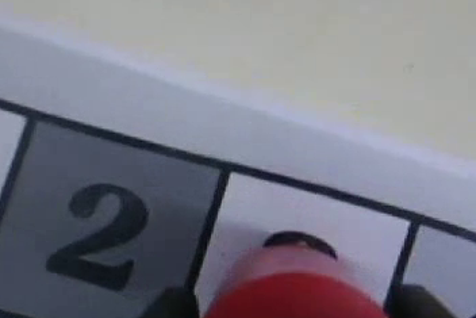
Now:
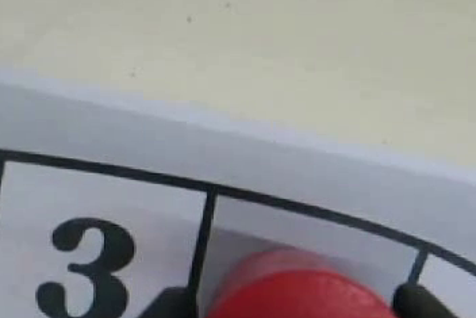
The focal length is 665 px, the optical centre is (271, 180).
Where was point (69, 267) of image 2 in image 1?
hidden
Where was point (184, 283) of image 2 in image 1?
[381, 305]
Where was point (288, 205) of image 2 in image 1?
out of view
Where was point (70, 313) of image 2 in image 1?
hidden
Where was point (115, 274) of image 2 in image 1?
hidden
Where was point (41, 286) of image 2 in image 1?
hidden
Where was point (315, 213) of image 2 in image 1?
out of view
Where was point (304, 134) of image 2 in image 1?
out of view
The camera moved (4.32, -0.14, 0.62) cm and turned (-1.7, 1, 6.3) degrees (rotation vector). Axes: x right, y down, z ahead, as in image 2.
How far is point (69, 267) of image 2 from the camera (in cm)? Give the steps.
Match in image 1: hidden, so can't triangulate
Depth by eye ≈ 14.1 cm
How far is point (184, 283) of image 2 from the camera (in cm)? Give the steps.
Match in image 1: (381, 305)
Lens distortion: small
Without the rotation = (381, 305) rotated by (1.7, -1, -6.3) degrees = (380, 272)
Disparity in x = 380 - 184 = 196 px
Pixels from centre = 380 - 271 = 109 px
Depth = (focal length · move right - pixels from centre · move ahead) / disparity = (665 · 4.32 - 109 · 0.62) / 196 = (2872.8 - 67.58) / 196 = 2805.22 / 196 = 14.3 cm
